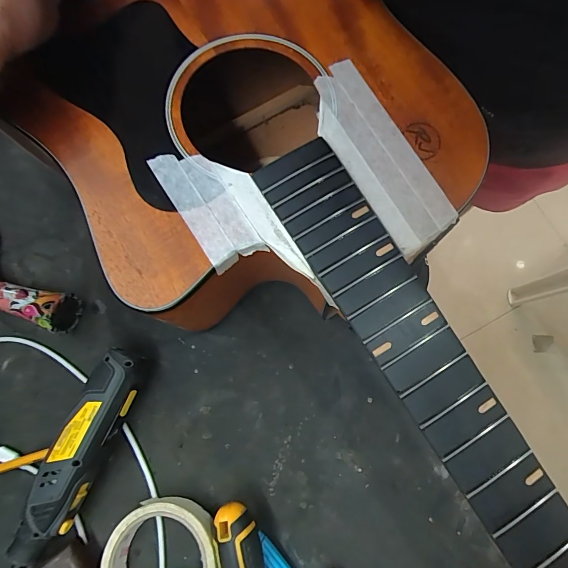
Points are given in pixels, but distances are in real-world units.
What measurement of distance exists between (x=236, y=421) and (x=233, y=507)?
0.071 metres

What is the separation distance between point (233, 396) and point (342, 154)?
22.7cm

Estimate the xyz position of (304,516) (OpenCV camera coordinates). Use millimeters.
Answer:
(19, 204, 301)

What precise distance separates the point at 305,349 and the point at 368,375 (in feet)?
0.211

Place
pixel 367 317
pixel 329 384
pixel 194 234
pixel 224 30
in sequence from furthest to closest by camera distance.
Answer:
pixel 329 384 → pixel 224 30 → pixel 194 234 → pixel 367 317

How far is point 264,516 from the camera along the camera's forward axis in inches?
11.97

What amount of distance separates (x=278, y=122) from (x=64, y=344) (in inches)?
12.09

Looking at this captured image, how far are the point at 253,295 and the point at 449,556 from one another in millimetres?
289

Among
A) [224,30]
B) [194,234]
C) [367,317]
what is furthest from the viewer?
[224,30]

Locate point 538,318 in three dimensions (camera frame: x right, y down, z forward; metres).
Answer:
(0.805, 0.109, 1.063)

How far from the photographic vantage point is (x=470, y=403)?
0.209 m

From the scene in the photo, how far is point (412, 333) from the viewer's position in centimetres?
22.1

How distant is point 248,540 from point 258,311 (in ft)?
0.617

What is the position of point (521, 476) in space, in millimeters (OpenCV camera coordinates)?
(143, 116, 198)

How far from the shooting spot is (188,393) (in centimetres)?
33.5

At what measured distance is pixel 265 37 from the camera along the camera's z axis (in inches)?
11.20

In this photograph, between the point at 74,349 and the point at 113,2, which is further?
the point at 74,349

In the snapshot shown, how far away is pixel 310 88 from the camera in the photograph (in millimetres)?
388

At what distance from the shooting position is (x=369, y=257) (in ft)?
0.772

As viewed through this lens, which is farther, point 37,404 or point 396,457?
point 37,404

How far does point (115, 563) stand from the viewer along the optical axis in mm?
292

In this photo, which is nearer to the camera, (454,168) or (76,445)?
(454,168)

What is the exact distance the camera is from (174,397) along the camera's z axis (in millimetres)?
334
